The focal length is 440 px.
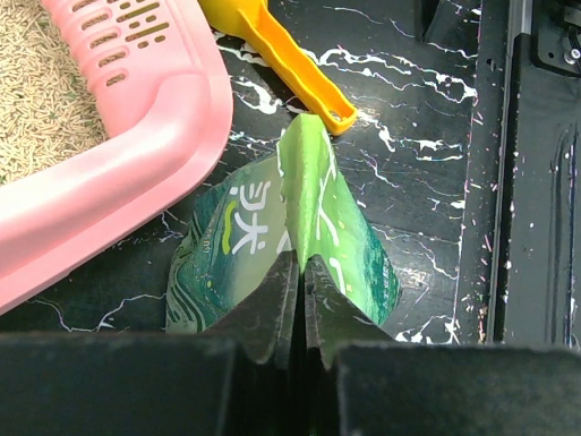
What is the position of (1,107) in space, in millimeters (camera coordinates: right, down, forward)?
(-186, -72, 287)

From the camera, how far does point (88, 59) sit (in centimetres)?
24.3

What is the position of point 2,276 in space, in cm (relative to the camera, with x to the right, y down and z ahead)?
(-13.8, 2.8, 21.6)

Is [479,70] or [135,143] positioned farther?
[479,70]

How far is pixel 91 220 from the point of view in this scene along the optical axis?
0.223m

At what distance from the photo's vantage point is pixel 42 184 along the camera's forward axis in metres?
0.198

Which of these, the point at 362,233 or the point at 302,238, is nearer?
the point at 302,238

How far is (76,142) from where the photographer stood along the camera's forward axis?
301 millimetres

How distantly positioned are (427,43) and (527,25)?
11.1 centimetres

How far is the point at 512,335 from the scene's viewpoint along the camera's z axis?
0.352 m

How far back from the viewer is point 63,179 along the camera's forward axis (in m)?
0.202

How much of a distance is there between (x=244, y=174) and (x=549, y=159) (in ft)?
1.052

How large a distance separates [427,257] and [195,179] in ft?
0.661

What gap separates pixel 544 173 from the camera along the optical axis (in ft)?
1.258

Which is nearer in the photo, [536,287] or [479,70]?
[536,287]

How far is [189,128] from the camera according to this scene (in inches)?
9.11

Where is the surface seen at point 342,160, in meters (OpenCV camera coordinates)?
(0.042, -0.046, 0.350)

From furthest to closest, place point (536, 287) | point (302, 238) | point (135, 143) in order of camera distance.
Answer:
point (536, 287) > point (135, 143) > point (302, 238)

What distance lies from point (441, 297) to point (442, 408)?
0.338 meters

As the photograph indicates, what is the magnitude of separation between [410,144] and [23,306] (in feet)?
1.008

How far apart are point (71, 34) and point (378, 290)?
21.5 cm

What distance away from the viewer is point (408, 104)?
1.214 ft

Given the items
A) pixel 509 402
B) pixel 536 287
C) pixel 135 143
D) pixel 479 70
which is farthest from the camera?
pixel 479 70
